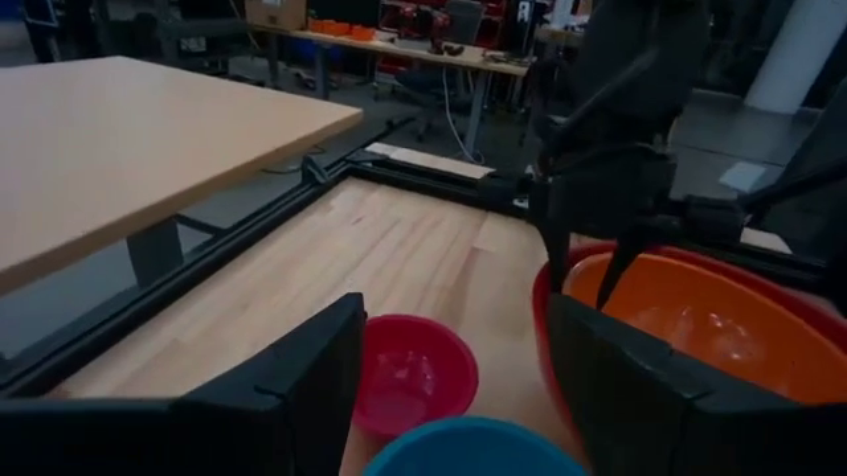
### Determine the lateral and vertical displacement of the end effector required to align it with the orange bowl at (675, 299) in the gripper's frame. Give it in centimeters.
Right 21.2 centimeters / down 12.3 centimeters

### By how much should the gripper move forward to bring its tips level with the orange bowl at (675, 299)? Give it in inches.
9.7 inches

